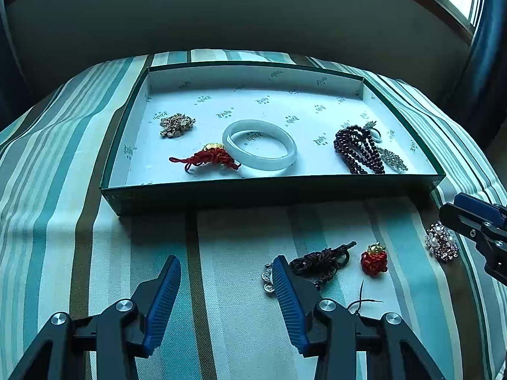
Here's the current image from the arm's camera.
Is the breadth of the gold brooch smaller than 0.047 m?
yes
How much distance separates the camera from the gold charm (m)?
roughly 0.140 m
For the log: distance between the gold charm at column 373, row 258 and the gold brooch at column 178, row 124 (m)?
roughly 0.211 m
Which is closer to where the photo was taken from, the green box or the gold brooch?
the green box
